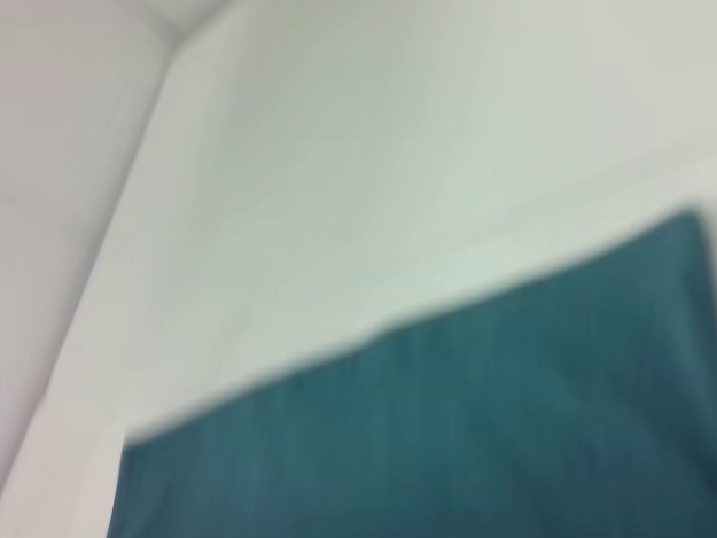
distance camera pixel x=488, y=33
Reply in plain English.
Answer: Around 22.7 in.
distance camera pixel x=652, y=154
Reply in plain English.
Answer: Around 15.7 in.
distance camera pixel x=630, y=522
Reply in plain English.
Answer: Around 12.1 in.
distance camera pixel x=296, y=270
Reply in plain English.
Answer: Around 24.3 in.
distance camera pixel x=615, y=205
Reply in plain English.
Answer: Around 15.7 in.
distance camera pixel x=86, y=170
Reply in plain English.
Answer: Around 41.6 in.
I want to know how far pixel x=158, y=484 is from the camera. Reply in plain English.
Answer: Somewhere near 23.5 in.
